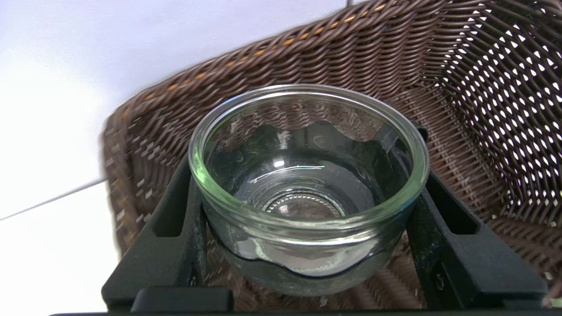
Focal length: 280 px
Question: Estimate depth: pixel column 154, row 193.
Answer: approximately 184 mm

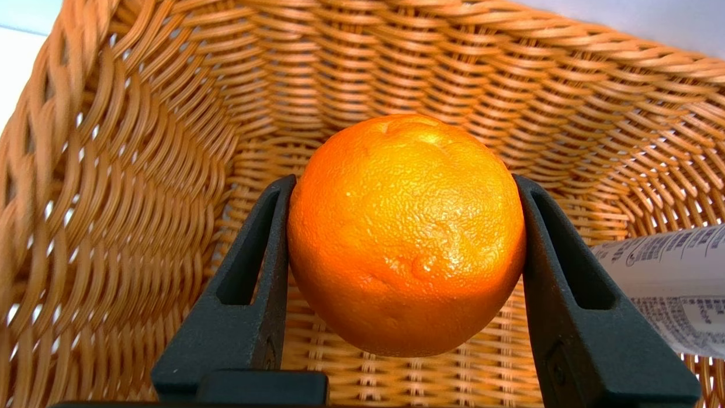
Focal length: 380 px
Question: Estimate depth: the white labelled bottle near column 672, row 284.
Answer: approximately 135 mm

